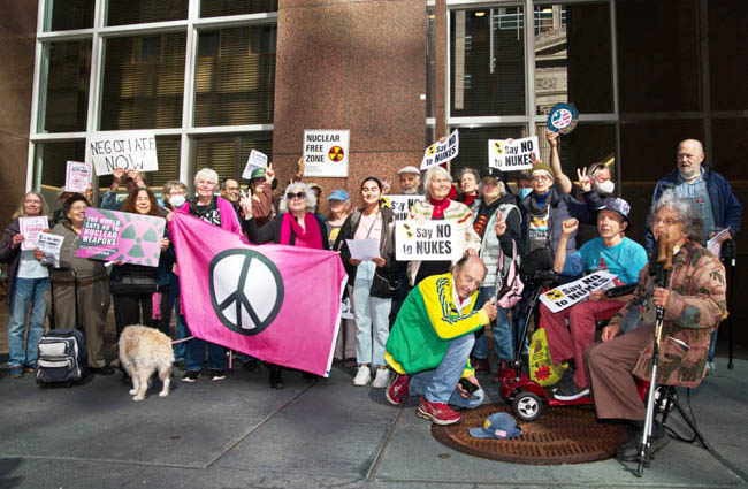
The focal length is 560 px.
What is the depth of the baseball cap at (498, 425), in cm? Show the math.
Endpoints: (468, 430), (522, 430)
True size: about 37.0 cm
Size in the image = 522 - 468 = 54 px
Distance = focal length * true size / size in the image = 560 * 37.0 / 54 = 383.7 cm
